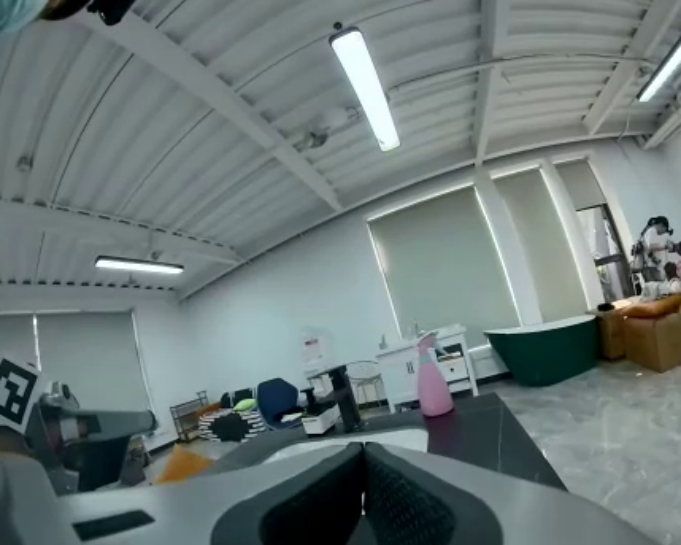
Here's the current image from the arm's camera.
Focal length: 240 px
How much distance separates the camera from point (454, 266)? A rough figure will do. 3.0 meters
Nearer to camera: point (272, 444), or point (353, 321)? point (272, 444)
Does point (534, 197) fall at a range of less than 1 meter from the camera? no
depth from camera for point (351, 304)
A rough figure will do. 3.3 meters
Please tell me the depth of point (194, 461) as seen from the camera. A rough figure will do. 1.3 meters
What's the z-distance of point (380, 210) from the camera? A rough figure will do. 3.4 meters
